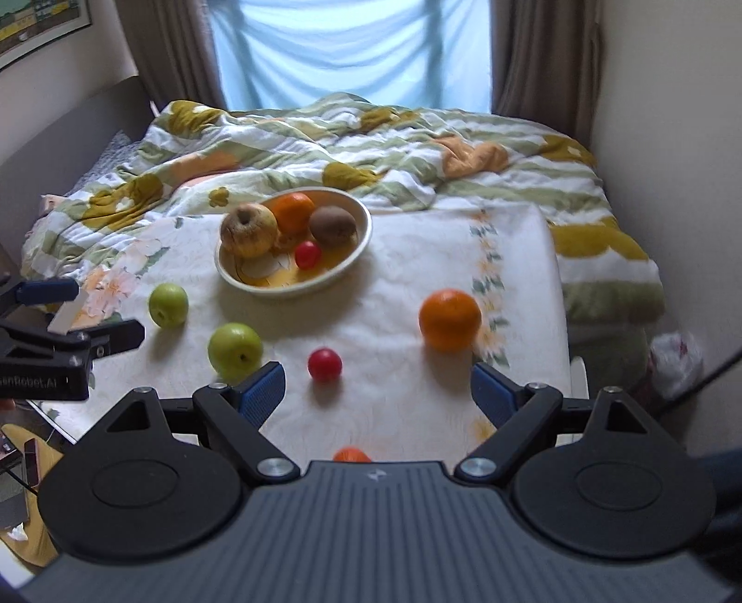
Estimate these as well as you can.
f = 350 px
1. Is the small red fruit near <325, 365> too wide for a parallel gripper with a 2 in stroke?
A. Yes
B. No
B
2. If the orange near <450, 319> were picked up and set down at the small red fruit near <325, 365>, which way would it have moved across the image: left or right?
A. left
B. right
A
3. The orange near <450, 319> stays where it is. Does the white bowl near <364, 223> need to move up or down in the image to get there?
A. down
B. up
A
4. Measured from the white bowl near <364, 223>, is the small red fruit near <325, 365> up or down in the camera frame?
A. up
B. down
B
